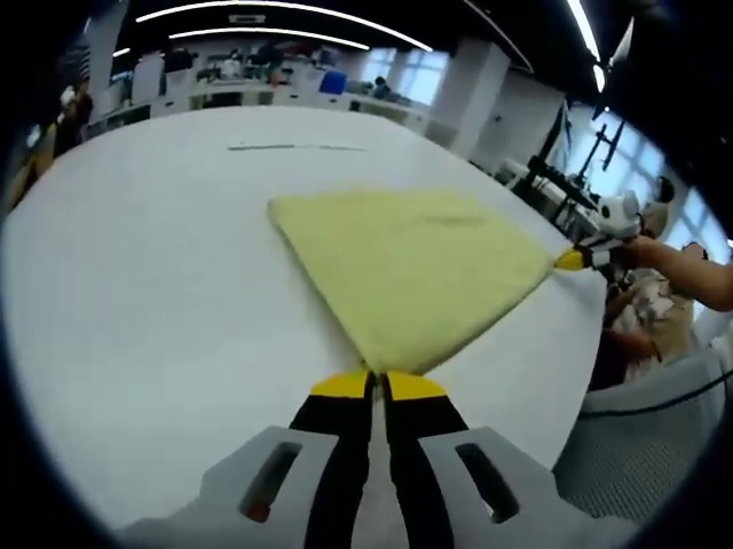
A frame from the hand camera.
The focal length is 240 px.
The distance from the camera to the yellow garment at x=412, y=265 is 21.2 cm.
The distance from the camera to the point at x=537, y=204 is 170.6 cm.
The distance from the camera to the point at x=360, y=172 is 37.0 cm.
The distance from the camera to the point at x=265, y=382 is 11.3 cm.
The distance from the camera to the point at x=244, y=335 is 12.9 cm.
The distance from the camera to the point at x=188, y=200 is 20.5 cm.
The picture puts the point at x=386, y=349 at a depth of 14.2 cm.
